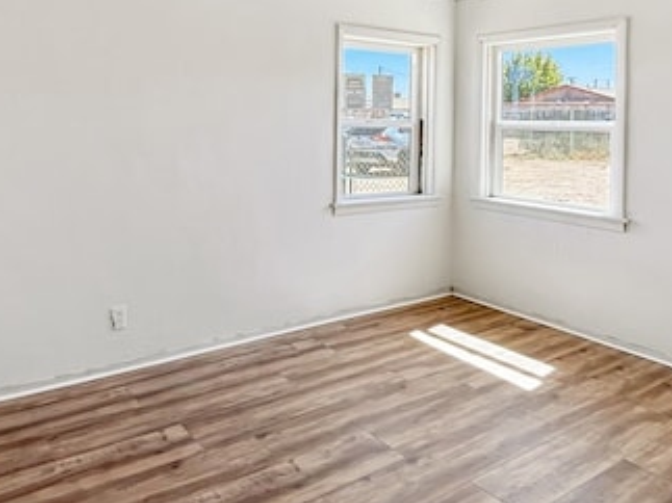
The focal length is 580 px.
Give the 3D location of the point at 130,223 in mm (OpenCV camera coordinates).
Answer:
(-1169, -159, 3117)

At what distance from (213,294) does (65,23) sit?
1800 mm

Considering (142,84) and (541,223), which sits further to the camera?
(541,223)

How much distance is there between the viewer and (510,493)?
2.54 metres

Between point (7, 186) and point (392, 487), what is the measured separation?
2.21 m

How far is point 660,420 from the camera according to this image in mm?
3201

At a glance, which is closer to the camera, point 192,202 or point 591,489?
point 591,489

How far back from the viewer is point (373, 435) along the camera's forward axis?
2.85 meters

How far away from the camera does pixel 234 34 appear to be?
3.34 metres

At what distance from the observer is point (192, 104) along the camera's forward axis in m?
3.23

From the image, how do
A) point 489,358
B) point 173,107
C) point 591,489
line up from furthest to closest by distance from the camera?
point 489,358 → point 173,107 → point 591,489

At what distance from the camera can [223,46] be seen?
3307 mm

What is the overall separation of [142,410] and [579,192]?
124 inches

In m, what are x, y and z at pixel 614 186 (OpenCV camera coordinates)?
(1.70, -0.45, 3.95)

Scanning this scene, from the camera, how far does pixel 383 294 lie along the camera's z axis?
15.0ft

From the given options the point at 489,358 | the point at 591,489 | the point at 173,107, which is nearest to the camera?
the point at 591,489

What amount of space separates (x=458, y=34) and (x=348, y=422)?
125 inches

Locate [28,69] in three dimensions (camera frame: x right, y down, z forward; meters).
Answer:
(-1.55, -0.91, 2.59)

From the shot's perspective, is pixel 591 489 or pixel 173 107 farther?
pixel 173 107

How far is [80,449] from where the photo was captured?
2.49 m

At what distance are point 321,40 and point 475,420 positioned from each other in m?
2.45

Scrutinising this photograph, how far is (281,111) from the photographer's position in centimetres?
367

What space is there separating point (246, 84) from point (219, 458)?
2115mm
